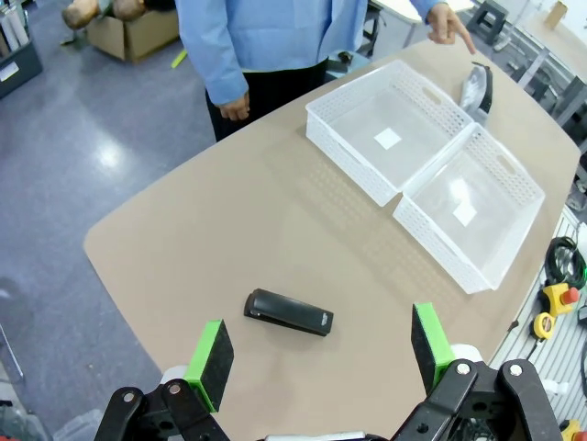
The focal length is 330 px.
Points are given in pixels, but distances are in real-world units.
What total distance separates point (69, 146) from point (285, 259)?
1.739 m

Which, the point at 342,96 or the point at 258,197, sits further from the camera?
the point at 342,96

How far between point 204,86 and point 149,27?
1.920 ft

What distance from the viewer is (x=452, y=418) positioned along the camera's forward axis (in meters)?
0.070

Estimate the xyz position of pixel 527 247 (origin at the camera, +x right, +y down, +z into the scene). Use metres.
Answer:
(0.485, 0.044, 0.576)

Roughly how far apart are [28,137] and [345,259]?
212.8 cm

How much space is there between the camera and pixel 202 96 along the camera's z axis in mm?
1807

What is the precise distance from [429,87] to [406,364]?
0.540m

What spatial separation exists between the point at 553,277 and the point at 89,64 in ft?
9.136

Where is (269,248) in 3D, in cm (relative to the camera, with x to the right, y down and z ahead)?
(-3.9, 3.3, 49.9)

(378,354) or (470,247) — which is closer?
(378,354)

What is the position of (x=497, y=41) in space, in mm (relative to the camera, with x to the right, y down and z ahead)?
(2082, -1896, 2598)

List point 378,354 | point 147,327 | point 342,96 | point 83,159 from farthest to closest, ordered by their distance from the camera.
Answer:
point 83,159 > point 342,96 > point 378,354 > point 147,327

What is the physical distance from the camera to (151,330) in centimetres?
42.2

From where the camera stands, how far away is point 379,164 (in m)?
0.595

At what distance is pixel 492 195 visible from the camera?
0.612 metres

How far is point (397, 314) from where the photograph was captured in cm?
48.2

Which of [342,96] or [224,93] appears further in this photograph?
[224,93]

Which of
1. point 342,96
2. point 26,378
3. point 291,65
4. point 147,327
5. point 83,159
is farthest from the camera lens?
point 83,159

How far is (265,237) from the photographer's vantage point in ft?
1.660

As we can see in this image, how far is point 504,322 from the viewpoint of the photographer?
49.9 cm

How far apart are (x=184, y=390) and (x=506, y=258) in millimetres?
557

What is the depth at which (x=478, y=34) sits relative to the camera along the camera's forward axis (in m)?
2.583
